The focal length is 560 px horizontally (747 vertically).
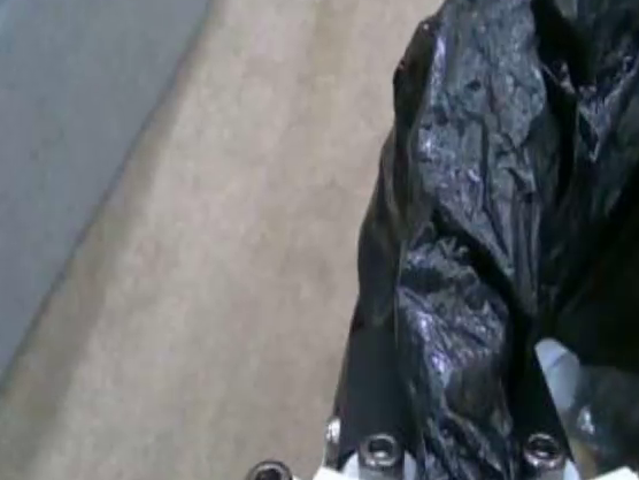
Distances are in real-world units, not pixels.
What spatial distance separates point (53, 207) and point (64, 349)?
9.1 centimetres

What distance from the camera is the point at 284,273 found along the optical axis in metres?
0.514

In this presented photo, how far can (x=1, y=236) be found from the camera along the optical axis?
1.477ft

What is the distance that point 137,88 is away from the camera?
0.561 meters

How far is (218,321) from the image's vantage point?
0.501 meters

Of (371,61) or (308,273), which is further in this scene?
(371,61)

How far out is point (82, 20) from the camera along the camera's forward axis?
469mm

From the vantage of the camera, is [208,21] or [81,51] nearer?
[81,51]

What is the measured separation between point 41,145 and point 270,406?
231mm

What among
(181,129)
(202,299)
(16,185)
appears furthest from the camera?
(181,129)

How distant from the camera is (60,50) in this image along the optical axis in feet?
1.489

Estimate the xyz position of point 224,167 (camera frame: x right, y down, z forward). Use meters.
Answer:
(-0.090, -0.051, 0.570)

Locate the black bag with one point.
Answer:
[468,269]

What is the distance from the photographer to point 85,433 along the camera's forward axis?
0.472m

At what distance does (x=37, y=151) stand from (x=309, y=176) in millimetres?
226

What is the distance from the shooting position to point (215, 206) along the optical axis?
0.552m

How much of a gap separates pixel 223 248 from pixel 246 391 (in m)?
0.111

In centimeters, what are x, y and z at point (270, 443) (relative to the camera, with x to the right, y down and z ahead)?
(-3.8, 12.2, 44.9)
